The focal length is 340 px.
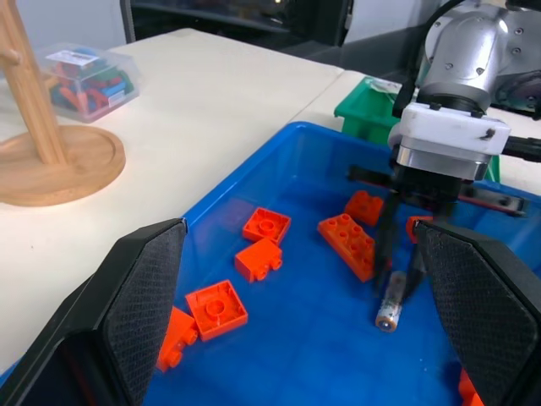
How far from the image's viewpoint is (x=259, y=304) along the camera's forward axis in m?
0.231

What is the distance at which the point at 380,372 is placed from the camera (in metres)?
0.203

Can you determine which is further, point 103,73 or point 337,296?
point 103,73

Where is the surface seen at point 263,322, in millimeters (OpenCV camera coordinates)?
(-5, 79, 221)

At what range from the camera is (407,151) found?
0.172 meters

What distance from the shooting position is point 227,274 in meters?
0.247

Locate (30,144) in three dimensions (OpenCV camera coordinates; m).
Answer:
(-0.248, -0.062, 0.340)

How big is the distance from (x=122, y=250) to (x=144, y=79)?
0.543 metres

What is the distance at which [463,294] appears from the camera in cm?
7.6

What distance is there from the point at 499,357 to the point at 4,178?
15.05 inches

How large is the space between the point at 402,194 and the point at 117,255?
19.7cm

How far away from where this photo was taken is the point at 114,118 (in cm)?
43.3

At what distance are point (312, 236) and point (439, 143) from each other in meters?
0.145

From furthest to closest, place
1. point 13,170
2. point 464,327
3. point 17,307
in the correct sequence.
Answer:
point 13,170 → point 17,307 → point 464,327

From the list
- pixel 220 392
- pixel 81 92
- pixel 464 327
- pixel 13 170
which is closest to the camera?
pixel 464 327

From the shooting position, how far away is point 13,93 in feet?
0.907

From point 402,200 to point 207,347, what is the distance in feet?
0.527

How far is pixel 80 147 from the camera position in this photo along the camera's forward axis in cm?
35.4

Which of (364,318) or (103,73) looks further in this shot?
(103,73)

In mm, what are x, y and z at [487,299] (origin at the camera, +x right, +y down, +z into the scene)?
(45, 20, 67)

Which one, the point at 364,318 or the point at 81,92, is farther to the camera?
the point at 81,92

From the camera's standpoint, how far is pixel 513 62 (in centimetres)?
21.1

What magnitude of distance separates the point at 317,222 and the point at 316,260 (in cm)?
4.4
